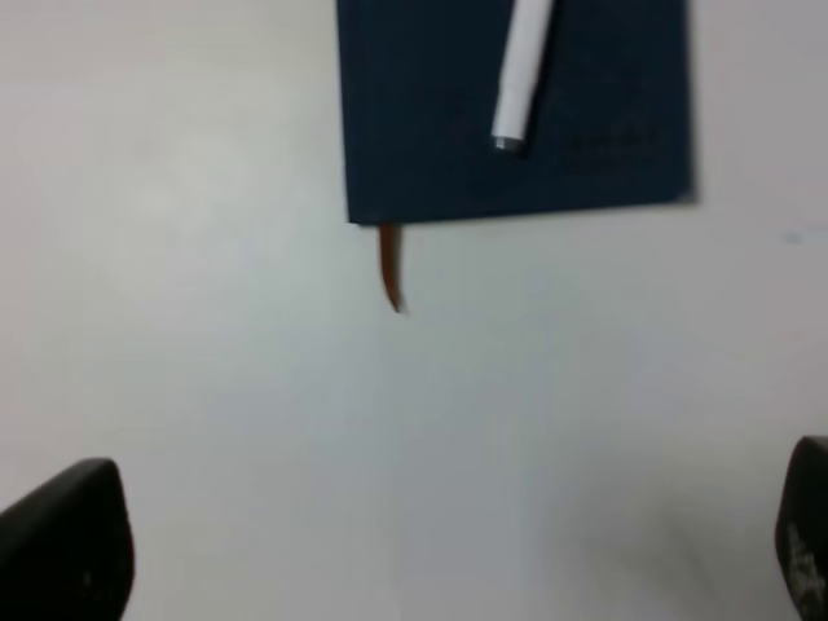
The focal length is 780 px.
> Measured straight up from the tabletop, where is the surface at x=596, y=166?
0.7 inches.
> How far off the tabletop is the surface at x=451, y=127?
0.6 inches.
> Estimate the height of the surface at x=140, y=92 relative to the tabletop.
0.0 inches.
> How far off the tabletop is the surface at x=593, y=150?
0.7 inches.
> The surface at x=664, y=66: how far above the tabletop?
0.7 inches.
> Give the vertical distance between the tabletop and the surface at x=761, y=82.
0.0 inches.
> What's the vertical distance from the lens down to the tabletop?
15.0 inches.
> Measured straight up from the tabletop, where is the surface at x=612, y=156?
0.7 inches.
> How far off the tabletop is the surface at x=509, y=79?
1.3 inches.
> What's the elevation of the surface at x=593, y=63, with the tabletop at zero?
0.7 inches.
